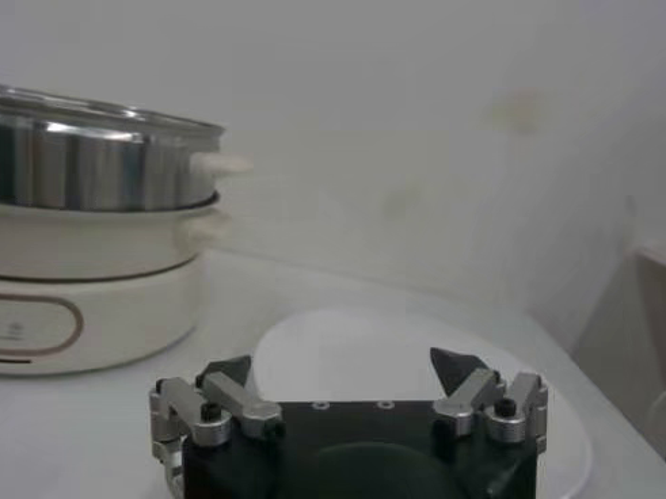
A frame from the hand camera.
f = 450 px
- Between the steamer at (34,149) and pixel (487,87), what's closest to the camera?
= steamer at (34,149)
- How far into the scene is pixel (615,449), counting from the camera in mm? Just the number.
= 433
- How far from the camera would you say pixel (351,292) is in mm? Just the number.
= 715
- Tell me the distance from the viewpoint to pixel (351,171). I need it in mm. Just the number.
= 755
